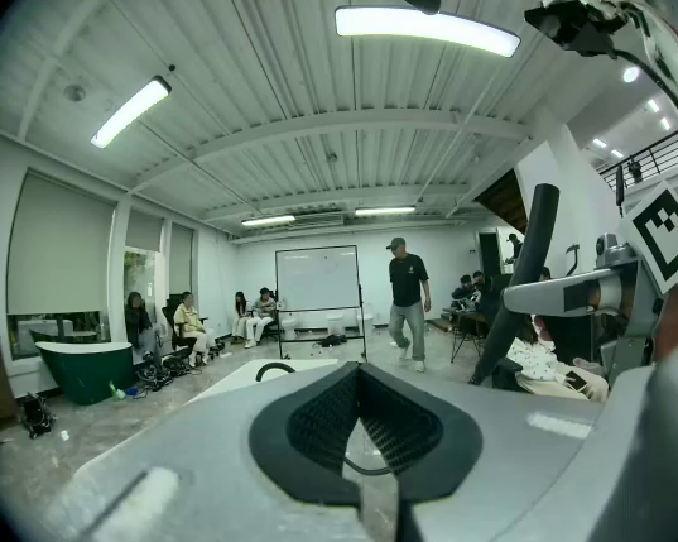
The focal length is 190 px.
As for the spot at pixel 471,351 and the spot at pixel 306,118, the farther away is the spot at pixel 471,351.
Seen from the camera, of the spot at pixel 374,108 and the spot at pixel 346,295 the further one is the spot at pixel 346,295.
Of the two, the spot at pixel 294,307 and the spot at pixel 307,226, the farther is the spot at pixel 307,226.
The spot at pixel 318,265 has a depth from the camera of 2.65 m.
distance from the spot at pixel 374,108 to the spot at pixel 471,351 is roughly 3.30 m
Measured point to point, the spot at pixel 306,118 and the spot at pixel 346,295 are 2.16 m apart.
